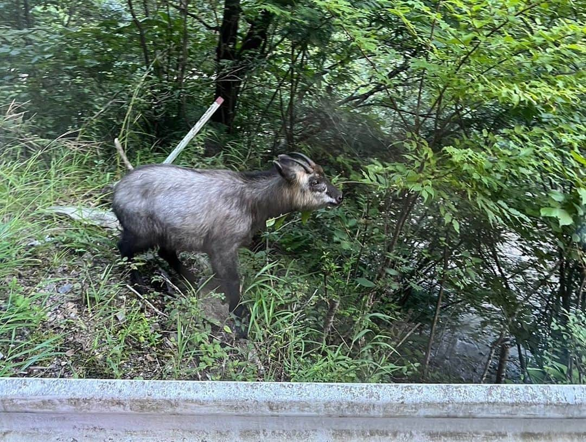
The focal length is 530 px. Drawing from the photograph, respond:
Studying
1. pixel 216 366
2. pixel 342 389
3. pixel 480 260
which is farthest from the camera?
pixel 480 260

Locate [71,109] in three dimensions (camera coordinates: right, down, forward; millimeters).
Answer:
(-2478, -1244, 5961)

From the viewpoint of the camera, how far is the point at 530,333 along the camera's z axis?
470 centimetres

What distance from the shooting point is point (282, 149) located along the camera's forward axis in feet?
19.1

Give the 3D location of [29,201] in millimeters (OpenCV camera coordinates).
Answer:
(-2380, -174, 4805)

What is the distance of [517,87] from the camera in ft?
11.0

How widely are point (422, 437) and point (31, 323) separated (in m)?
2.70

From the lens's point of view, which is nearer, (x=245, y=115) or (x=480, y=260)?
(x=480, y=260)

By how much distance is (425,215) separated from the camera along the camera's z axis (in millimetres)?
4762

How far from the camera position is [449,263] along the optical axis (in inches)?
191

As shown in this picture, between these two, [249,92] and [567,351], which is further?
[249,92]

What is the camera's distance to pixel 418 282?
5.08 meters

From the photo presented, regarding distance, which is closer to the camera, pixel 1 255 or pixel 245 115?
pixel 1 255

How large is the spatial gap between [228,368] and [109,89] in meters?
3.82

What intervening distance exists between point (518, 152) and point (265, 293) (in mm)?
2166

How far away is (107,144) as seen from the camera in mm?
5730

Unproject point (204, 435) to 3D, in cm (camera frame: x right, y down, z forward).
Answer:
(-40, 97, 242)

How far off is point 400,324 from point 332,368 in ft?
4.04

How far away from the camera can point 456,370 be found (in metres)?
5.25

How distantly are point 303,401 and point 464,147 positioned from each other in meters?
2.54

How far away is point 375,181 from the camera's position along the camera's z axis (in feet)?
12.7

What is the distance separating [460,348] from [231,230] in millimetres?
2901

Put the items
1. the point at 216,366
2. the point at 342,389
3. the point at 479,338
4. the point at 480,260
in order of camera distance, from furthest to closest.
the point at 479,338 → the point at 480,260 → the point at 216,366 → the point at 342,389
